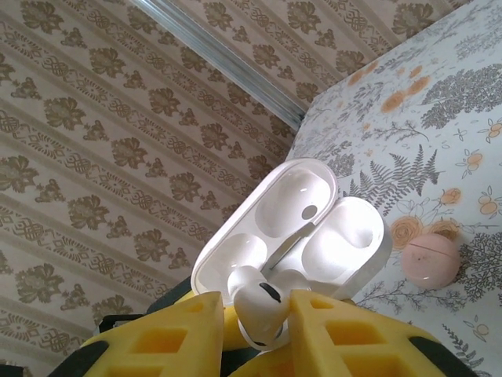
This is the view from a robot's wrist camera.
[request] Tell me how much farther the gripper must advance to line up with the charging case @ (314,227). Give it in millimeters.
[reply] 15 mm
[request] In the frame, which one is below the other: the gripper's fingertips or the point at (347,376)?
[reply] the point at (347,376)
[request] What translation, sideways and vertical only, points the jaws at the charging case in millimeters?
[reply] right: 19 mm; up: 19 mm
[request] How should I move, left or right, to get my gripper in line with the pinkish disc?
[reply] right
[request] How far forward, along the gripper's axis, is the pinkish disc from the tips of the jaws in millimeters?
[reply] 137 mm
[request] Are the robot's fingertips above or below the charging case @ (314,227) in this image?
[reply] below
